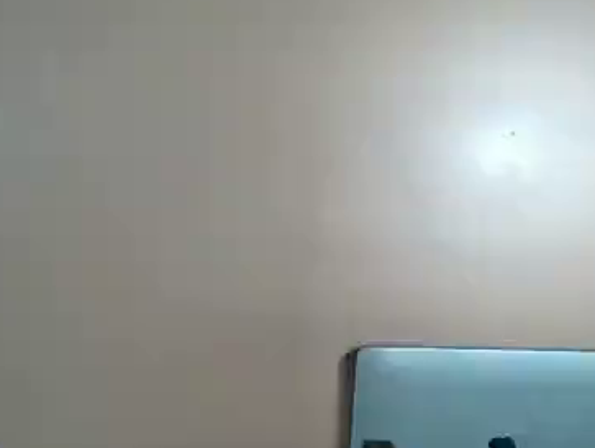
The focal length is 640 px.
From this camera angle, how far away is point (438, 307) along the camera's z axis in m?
0.642

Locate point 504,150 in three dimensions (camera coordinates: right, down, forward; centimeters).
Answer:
(19.5, -7.0, 64.0)

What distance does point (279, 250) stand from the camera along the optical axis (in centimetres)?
61.4

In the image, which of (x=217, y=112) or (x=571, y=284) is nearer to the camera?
(x=217, y=112)

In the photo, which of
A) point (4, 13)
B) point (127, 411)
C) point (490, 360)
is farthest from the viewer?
point (490, 360)

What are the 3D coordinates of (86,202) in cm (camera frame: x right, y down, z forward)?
(-20.0, -2.0, 58.2)

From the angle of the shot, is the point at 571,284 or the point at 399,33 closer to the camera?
the point at 399,33

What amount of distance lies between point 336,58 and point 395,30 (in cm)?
6.1

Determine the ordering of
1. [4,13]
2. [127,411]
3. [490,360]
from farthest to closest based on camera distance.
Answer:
[490,360] > [127,411] > [4,13]

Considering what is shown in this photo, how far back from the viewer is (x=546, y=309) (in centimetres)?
65.9

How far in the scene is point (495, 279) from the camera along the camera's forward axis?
648 mm

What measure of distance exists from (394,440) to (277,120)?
33.1cm

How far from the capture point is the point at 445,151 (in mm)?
631

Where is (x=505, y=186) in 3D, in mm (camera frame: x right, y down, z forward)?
(198, -36, 643)

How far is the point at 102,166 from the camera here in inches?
22.93

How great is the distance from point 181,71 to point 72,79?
0.331 feet

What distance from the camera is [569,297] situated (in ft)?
2.169

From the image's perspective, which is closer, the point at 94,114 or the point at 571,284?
the point at 94,114

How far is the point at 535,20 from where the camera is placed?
2.083 feet

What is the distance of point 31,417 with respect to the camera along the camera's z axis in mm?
588

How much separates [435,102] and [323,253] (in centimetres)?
17.7

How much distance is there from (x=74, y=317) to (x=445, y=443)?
38.3cm

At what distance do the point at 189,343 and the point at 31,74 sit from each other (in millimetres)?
294
